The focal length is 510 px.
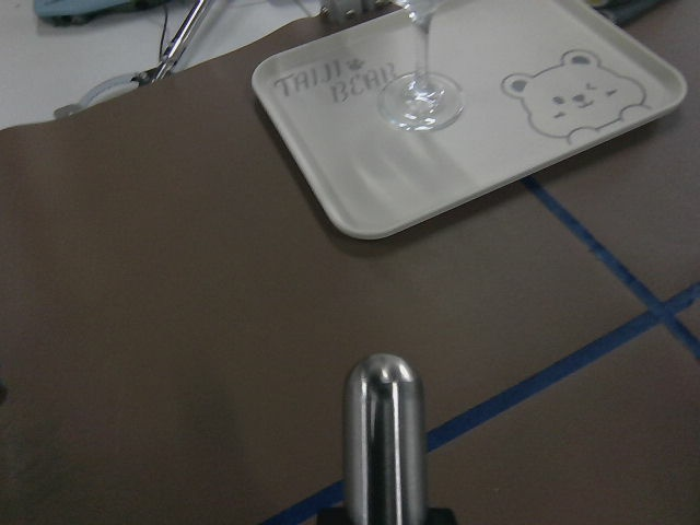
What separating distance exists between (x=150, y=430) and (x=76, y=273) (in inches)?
5.50

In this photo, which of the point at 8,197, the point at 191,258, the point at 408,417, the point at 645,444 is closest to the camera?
the point at 408,417

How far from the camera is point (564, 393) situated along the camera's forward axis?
0.979 ft

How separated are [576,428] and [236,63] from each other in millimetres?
418

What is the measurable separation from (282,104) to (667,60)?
337mm

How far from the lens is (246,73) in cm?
47.5

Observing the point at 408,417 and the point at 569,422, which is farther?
the point at 569,422

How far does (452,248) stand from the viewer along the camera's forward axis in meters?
0.356

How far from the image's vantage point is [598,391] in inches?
11.70

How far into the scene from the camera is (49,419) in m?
0.318

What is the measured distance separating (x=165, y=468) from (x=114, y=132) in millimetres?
299

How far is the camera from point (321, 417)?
0.304m

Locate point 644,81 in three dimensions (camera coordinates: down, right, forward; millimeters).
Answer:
(-153, 245, 422)

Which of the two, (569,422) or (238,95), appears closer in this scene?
(569,422)

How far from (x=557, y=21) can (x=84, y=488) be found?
1.747 ft

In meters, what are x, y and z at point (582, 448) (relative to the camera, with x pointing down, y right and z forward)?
(0.102, 0.129, 0.282)

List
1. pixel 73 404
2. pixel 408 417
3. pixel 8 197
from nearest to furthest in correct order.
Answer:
pixel 408 417
pixel 73 404
pixel 8 197

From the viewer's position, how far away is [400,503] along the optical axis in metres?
0.119

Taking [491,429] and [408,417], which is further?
[491,429]

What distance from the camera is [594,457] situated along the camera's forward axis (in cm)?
27.9

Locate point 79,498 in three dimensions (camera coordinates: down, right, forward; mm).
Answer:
(134, -156, 292)

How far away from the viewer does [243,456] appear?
0.296 m

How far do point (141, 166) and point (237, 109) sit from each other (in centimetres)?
9.7
